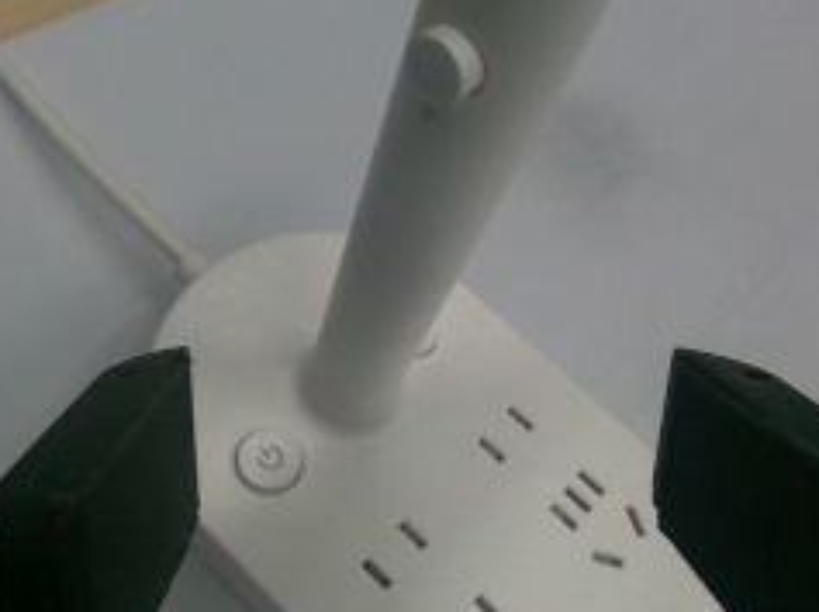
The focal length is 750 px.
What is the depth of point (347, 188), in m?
0.260
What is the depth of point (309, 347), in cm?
19.2
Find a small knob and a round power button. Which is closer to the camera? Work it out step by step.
Small knob: at (444, 67), depth ≈ 8.9 cm
Round power button: at (267, 461), depth ≈ 17.5 cm
Depths: 8.9 < 17.5
Closer: small knob
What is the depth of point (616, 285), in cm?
26.4
